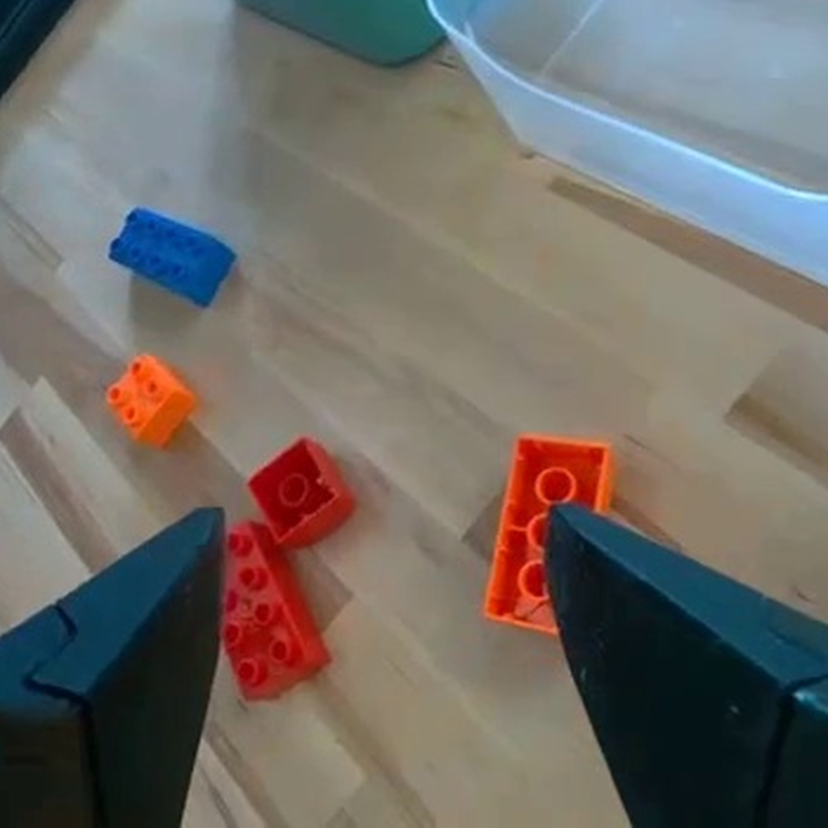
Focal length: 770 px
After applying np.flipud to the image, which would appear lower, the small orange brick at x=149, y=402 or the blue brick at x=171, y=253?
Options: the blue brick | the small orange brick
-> the blue brick
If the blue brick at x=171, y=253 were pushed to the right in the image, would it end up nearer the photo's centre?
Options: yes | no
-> yes
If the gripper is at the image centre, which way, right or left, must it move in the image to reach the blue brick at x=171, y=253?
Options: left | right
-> left
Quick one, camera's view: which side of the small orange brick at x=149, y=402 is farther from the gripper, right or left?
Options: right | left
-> left
